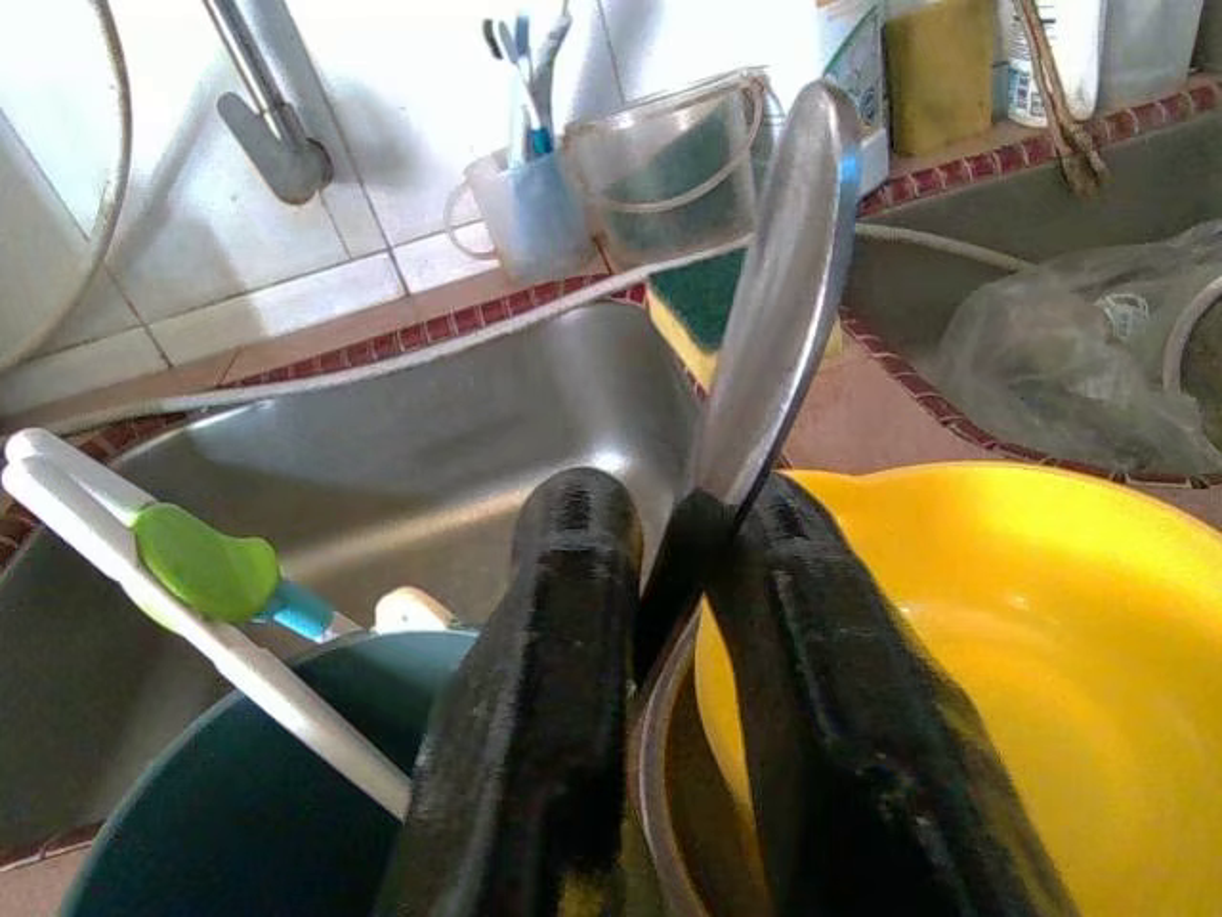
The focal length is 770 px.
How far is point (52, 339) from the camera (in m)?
0.541
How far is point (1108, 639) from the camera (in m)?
0.174
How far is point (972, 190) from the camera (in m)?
0.500
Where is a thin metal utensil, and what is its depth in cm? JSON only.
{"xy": [795, 268], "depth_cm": 7.8}
